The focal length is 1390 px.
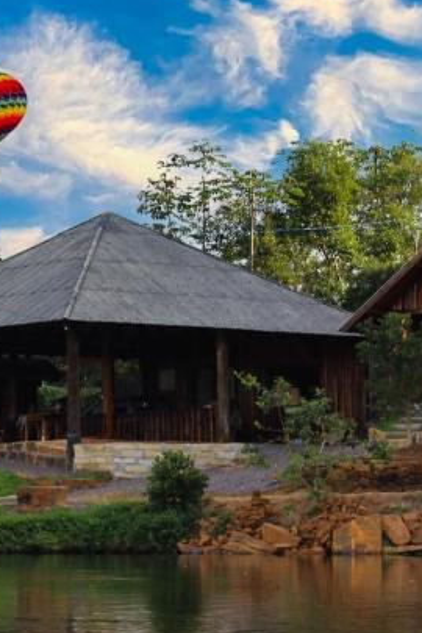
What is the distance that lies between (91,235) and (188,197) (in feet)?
67.7

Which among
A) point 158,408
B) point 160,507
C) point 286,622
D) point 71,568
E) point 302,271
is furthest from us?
point 302,271

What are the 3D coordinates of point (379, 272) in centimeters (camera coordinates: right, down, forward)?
(581, -151, 4877)

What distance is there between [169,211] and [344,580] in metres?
42.7

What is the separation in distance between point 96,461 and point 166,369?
30.5 feet

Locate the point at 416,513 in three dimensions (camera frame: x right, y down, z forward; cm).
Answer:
(353, 339, 2411)

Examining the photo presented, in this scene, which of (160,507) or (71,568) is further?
(160,507)

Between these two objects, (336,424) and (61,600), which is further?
(336,424)

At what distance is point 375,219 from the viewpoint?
62894mm

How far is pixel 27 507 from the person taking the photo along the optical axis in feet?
83.4

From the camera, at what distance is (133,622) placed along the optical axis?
44.9ft

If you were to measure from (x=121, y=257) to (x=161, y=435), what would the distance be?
5.50 m

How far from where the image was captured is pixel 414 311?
3809 centimetres

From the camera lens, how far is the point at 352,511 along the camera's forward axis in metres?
24.5

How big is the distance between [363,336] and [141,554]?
1615 cm

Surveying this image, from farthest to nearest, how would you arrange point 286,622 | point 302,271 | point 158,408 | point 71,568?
point 302,271 > point 158,408 > point 71,568 > point 286,622

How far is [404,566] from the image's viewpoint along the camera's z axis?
20974 mm

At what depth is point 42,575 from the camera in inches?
747

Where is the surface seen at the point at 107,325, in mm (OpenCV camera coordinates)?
(-2593, 234, 34601)

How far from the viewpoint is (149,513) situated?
2426cm

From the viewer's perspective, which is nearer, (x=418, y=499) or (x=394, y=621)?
(x=394, y=621)

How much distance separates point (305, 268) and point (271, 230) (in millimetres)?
2223

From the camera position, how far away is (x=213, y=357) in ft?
131
